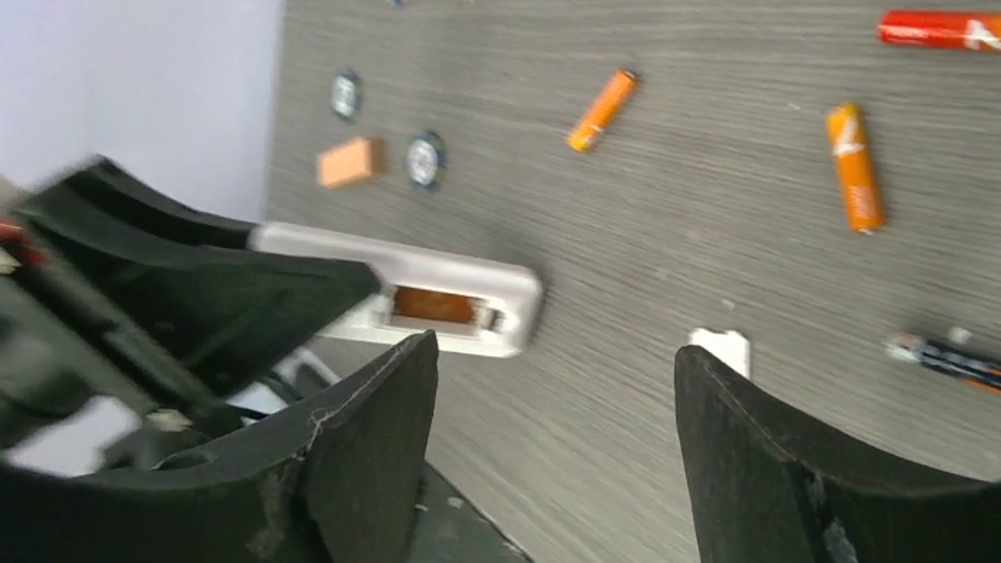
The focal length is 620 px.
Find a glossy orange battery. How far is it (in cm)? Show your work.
Pixel: (844, 127)
Opposite edges: (840, 105), (869, 233)
Size in pixels = √((869 − 840)² + (233 − 105)²) = 131 px
Physical size ≈ 4.4 cm
Depth = focal length × physical size ÷ size in pixels = 620 × 4.4 ÷ 131 = 20.8 cm
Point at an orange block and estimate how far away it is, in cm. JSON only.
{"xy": [350, 163], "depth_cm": 44.1}
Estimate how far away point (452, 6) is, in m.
0.372
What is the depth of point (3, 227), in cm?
20.8
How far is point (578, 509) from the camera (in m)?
0.309
